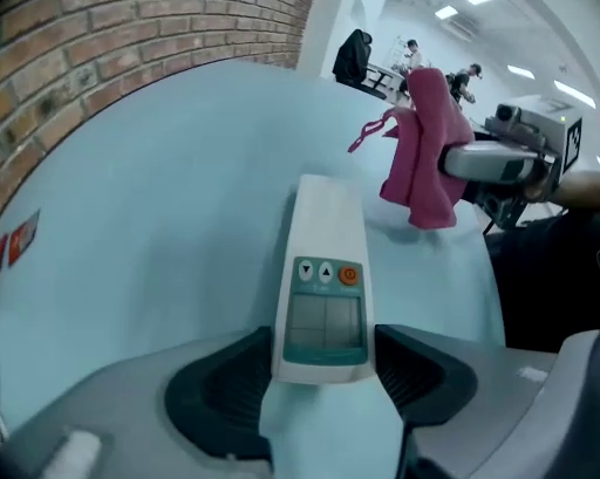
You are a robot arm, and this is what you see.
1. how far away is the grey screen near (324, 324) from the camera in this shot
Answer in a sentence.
Along the camera's viewing axis, the grey screen near (324, 324) is 8.3 cm out.
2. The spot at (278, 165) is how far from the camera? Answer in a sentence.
The photo places the spot at (278, 165) at a depth of 18.5 cm.
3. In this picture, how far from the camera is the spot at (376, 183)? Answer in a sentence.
Judging by eye, the spot at (376, 183) is 19.8 cm from the camera.
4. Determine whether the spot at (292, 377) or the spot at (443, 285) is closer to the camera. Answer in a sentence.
Of the spot at (292, 377) and the spot at (443, 285), nearest the camera position is the spot at (292, 377).
